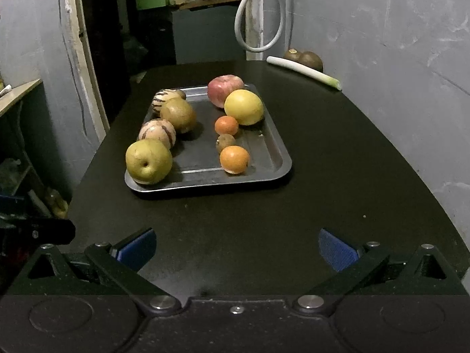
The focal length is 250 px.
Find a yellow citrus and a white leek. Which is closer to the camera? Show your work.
Yellow citrus: pixel (244, 107), depth ≈ 36.8 cm
White leek: pixel (304, 71), depth ≈ 58.4 cm
Compare the depths: 36.8 < 58.4
Closer to the camera: yellow citrus
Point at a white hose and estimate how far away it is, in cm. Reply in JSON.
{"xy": [239, 14], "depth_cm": 71.2}
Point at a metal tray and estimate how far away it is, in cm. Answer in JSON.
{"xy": [278, 169], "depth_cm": 30.8}
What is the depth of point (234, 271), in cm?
21.3
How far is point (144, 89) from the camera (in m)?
0.548
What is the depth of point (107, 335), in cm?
3.9
